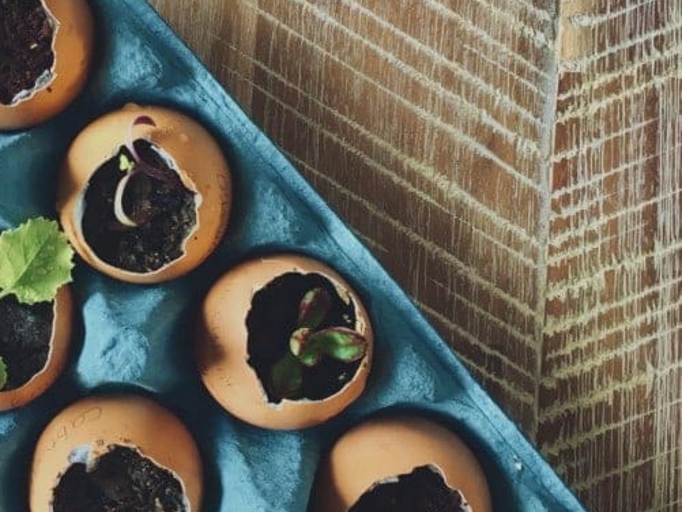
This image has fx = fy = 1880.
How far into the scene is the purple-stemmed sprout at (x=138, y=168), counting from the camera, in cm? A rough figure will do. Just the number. 44
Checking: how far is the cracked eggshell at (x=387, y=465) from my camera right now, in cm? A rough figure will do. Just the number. 45
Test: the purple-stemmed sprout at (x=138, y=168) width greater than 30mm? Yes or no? No.
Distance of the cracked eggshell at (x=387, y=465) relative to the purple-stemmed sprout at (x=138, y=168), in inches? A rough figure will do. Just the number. 4
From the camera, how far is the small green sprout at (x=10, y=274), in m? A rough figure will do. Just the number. 0.43
